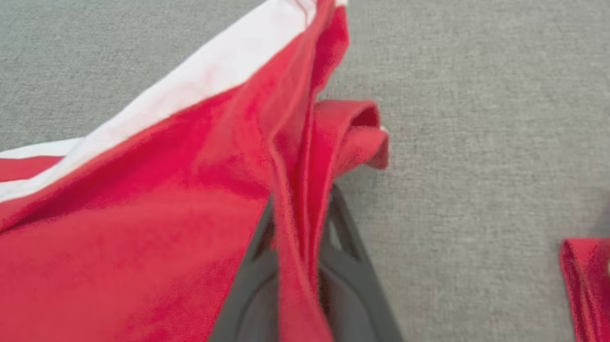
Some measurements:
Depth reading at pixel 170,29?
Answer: 24.0 centimetres
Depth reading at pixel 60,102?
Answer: 21.6 centimetres
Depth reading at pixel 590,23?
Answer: 20.3 centimetres
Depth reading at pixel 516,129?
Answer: 17.6 centimetres
